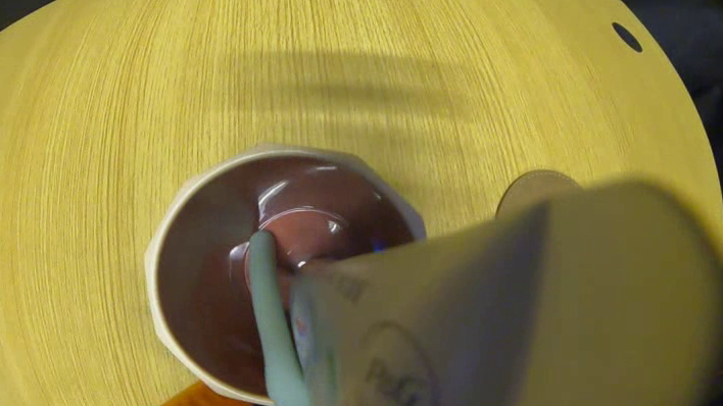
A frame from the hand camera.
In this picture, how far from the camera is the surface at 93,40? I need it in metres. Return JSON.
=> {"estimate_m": 0.170}
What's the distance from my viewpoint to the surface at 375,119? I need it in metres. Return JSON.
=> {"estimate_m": 0.211}
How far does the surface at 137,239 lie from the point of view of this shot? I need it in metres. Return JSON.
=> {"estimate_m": 0.172}
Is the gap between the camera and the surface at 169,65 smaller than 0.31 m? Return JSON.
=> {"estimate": true}
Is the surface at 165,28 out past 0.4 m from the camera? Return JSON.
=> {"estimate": false}
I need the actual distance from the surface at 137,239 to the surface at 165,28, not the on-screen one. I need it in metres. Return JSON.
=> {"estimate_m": 0.185}
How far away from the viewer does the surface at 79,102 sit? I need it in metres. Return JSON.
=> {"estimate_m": 0.170}
